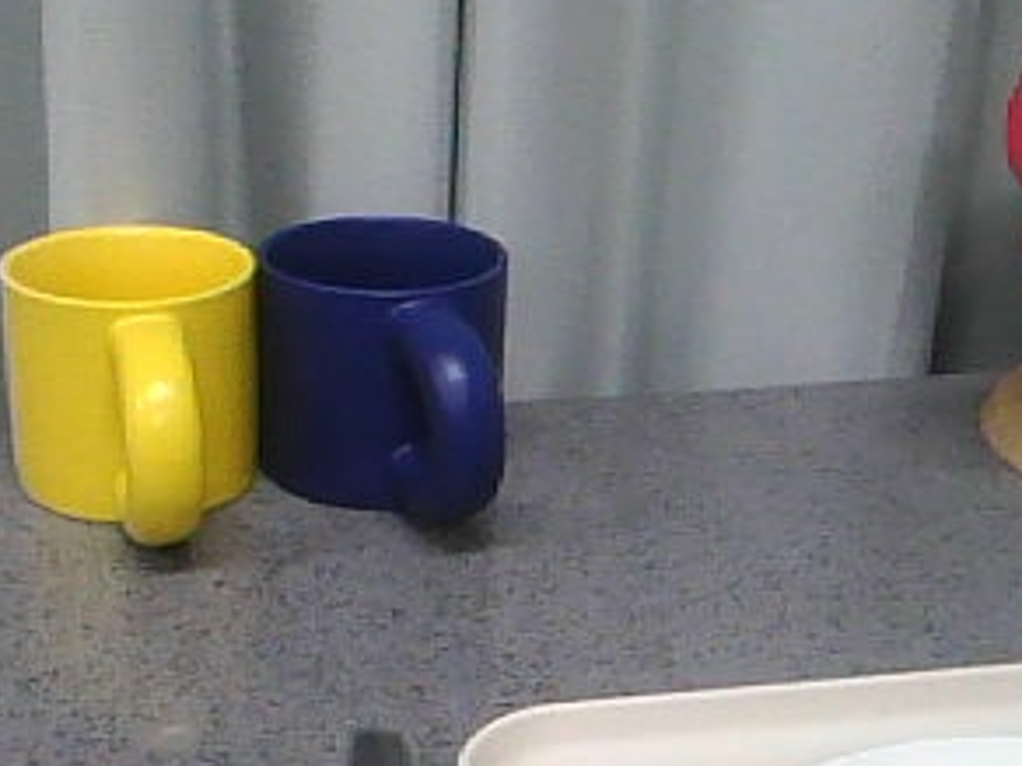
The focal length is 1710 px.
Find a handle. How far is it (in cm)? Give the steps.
Location: (162, 428)
Opposite edges: (155, 316), (160, 543)
Size in pixels = √((160 - 155)² + (543 - 316)²) = 227 px
Physical size ≈ 7.3 cm
Distance from the camera = focal length · physical size / size in pixels = 1710 · 7.3 / 227 = 55.0 cm
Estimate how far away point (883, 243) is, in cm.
68.1
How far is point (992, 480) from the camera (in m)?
0.617
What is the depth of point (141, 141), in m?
0.623
